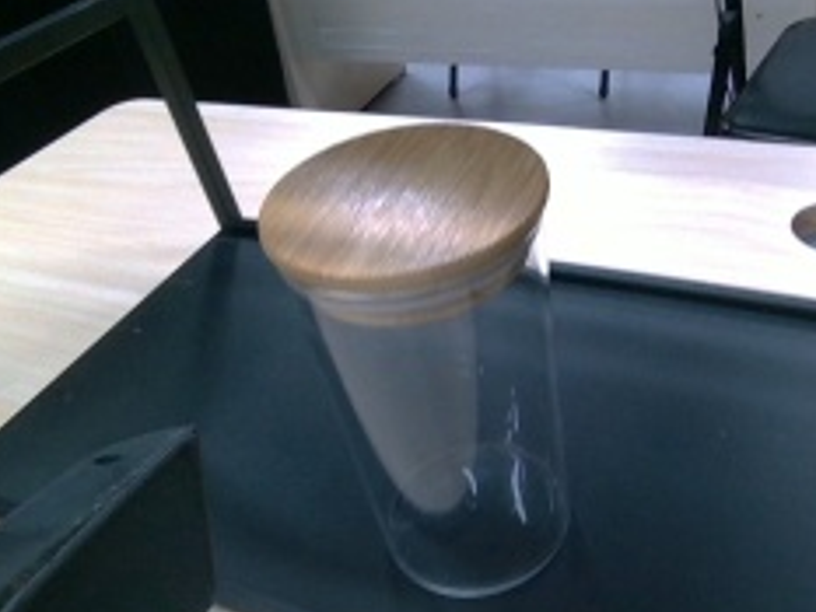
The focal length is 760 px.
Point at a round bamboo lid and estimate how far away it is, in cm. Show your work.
Position in the image: (400, 215)
Opposite edges: (260, 235), (539, 212)
Size in pixels = √((539 - 260)² + (235 - 212)²) = 280 px
Actual size ≈ 6.1 cm
Depth = focal length × actual size / size in pixels = 760 × 6.1 / 280 = 16.6 cm
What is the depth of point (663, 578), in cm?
23.8
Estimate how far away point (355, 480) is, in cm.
28.2
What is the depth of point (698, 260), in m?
0.374
